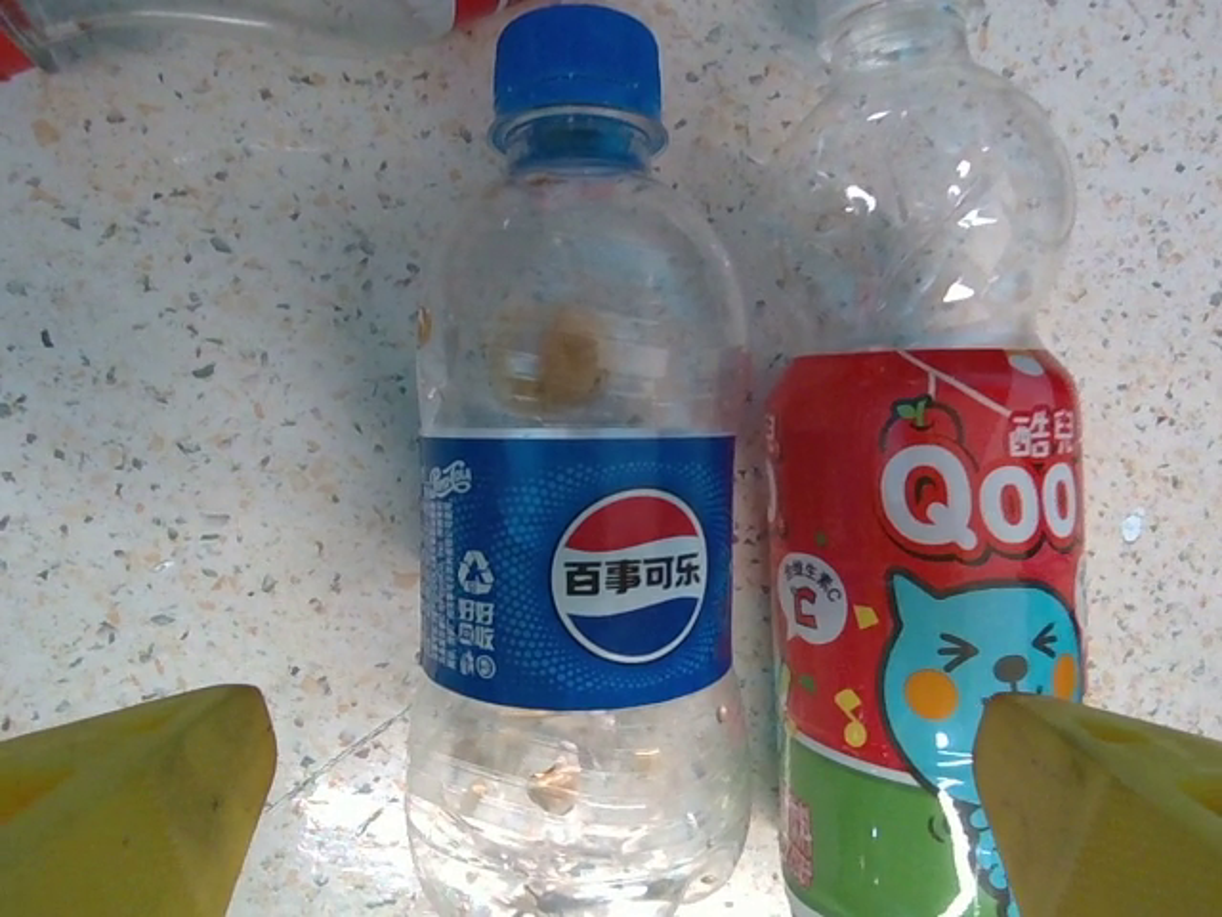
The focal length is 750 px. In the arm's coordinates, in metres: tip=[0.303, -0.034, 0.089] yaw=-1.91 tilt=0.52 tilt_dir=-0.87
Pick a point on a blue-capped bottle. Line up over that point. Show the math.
Blue-capped bottle: pixel (573, 574)
Spot straight below the gripper: (586, 681)
Gap right in the picture ≈ -0.002 m
Gap up in the picture ≈ 0.016 m
Picture right, in the arm's axes = (cos(yaw), sin(yaw)) = (cos(-1.91), sin(-1.91)) = (-0.333, -0.943)
Picture up, in the arm's axes = (-sin(yaw), cos(yaw)) = (0.943, -0.333)
Move = gap right × picture right + gap up × picture up = -0.002 × (-0.333, -0.943) + 0.016 × (0.943, -0.333) = (0.016, -0.003) m
New position = tip + move = (0.303, -0.034) + (0.016, -0.003) = (0.319, -0.037) m
Length of the move = √(0.016² + (-0.003)²) = 0.016 m
Already lined up (within 0.02 m)? 0.016 < 0.02, so yes
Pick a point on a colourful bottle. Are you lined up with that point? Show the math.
Colourful bottle: pixel (925, 612)
Spot straight below the gripper: (586, 681)
Gap right in the picture ≈ 0.062 m
Gap up in the picture ≈ 0.006 m
Picture right, in the arm's axes = (cos(yaw), sin(yaw)) = (cos(-1.91), sin(-1.91)) = (-0.333, -0.943)
Picture up, in the arm's axes = (-sin(yaw), cos(yaw)) = (0.943, -0.333)
Move = gap right × picture right + gap up × picture up = 0.062 × (-0.333, -0.943) + 0.006 × (0.943, -0.333) = (-0.015, -0.060) m
New position = tip + move = (0.303, -0.034) + (-0.015, -0.060) = (0.288, -0.094) m
Length of the move = √((-0.015)² + (-0.060)²) = 0.062 m
Lined up (within 0.02 m)? 0.062 ≥ 0.02, so no
